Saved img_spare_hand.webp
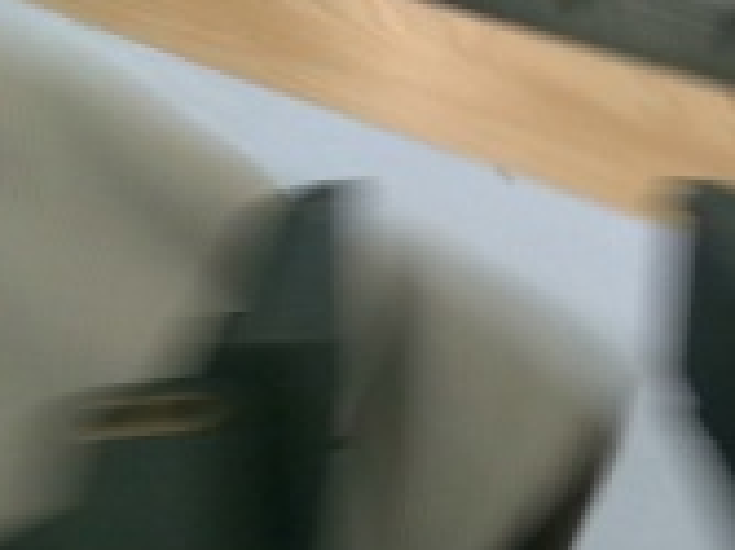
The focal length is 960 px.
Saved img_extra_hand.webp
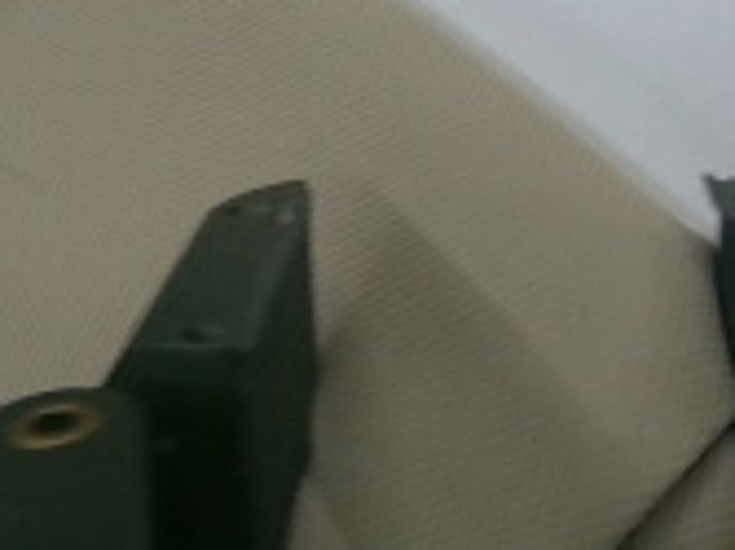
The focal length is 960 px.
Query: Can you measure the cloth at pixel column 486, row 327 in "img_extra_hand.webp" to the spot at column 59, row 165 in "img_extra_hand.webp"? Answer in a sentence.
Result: Measured point to point, the cloth at pixel column 486, row 327 in "img_extra_hand.webp" and the spot at column 59, row 165 in "img_extra_hand.webp" are 9.1 centimeters apart.
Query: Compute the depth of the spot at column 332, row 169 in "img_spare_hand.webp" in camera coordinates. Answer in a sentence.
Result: The spot at column 332, row 169 in "img_spare_hand.webp" appears at a camera distance of 33.5 centimeters.
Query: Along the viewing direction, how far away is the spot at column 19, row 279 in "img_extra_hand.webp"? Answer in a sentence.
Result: The image puts the spot at column 19, row 279 in "img_extra_hand.webp" at a depth of 15.3 centimeters.
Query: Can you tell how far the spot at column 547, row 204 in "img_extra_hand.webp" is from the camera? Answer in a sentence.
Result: The spot at column 547, row 204 in "img_extra_hand.webp" appears at a camera distance of 11.7 centimeters.
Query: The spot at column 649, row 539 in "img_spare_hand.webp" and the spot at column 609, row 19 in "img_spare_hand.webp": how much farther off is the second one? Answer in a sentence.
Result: Seen from the camera, the spot at column 609, row 19 in "img_spare_hand.webp" lies further off than the spot at column 649, row 539 in "img_spare_hand.webp" by about 132.9 centimeters.
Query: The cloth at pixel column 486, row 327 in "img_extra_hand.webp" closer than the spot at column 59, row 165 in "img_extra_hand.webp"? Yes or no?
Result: Yes
